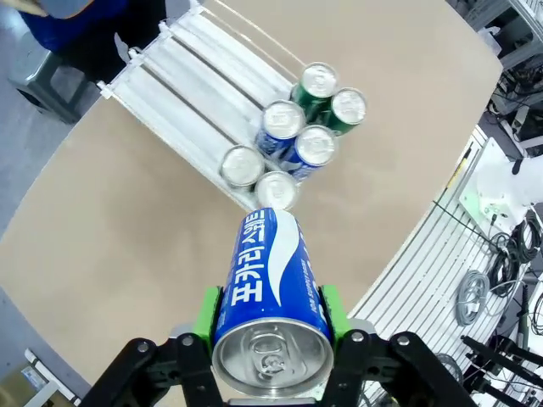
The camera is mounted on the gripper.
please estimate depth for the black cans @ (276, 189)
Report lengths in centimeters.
around 37.6 centimeters

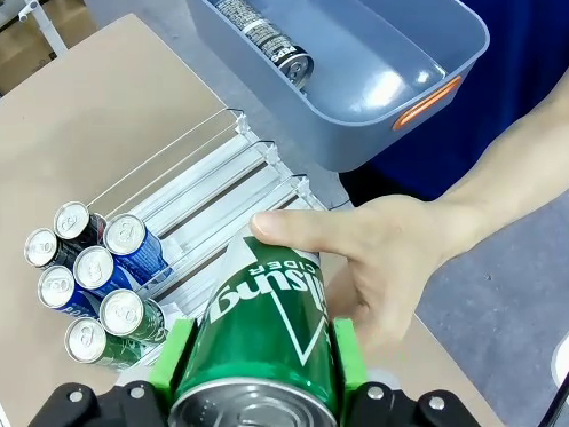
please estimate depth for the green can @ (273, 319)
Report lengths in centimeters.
around 11.9 centimeters

